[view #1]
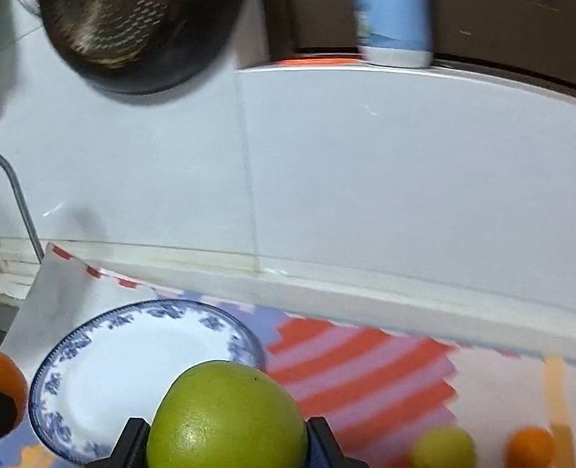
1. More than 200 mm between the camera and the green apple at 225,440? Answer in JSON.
{"result": false}
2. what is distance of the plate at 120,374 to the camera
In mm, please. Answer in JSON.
{"result_mm": 318}
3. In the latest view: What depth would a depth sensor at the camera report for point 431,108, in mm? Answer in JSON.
{"result_mm": 285}
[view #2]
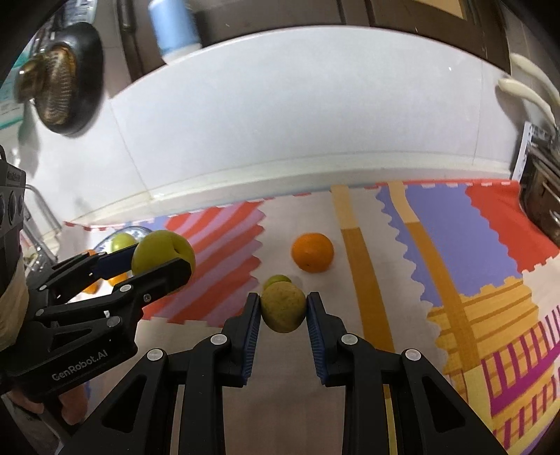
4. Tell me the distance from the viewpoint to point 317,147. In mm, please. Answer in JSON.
{"result_mm": 277}
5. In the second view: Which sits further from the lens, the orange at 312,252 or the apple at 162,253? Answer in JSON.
{"result": "orange"}
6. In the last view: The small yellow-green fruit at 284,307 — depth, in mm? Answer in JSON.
{"result_mm": 109}
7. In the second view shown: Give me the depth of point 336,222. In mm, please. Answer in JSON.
{"result_mm": 268}
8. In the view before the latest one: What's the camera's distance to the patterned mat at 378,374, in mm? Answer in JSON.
{"result_mm": 318}
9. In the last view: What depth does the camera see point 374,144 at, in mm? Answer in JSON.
{"result_mm": 265}
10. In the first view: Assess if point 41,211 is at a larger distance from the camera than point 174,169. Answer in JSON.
{"result": true}
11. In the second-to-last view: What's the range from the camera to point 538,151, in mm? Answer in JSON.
{"result_mm": 265}
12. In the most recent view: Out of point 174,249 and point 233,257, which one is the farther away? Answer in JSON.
{"result": "point 233,257"}
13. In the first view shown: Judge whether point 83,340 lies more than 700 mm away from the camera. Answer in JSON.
{"result": false}
